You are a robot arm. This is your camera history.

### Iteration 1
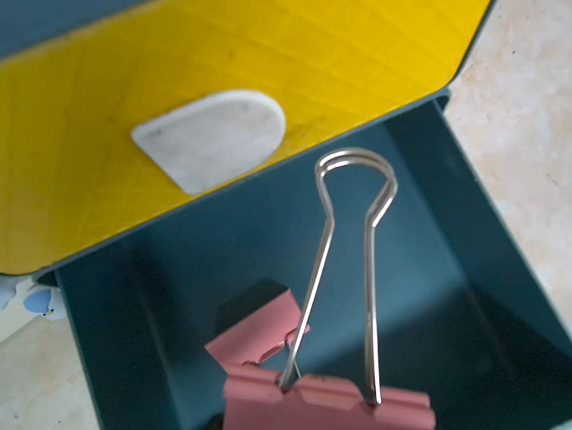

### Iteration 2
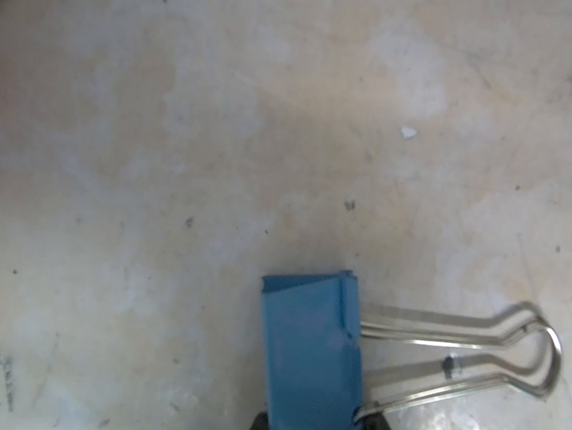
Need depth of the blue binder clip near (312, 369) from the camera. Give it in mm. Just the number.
85

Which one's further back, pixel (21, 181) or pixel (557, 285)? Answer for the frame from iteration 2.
pixel (21, 181)

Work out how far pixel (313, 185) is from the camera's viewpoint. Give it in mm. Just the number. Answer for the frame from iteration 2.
93

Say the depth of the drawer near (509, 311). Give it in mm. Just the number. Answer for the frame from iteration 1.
148

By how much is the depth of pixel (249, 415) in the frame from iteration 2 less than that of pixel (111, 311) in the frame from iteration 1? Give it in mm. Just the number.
75

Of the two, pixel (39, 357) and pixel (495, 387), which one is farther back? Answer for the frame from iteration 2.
pixel (39, 357)

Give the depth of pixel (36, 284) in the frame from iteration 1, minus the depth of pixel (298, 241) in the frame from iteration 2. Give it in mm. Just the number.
166

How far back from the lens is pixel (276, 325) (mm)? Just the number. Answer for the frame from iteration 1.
176

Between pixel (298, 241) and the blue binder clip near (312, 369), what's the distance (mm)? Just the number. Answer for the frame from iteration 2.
32

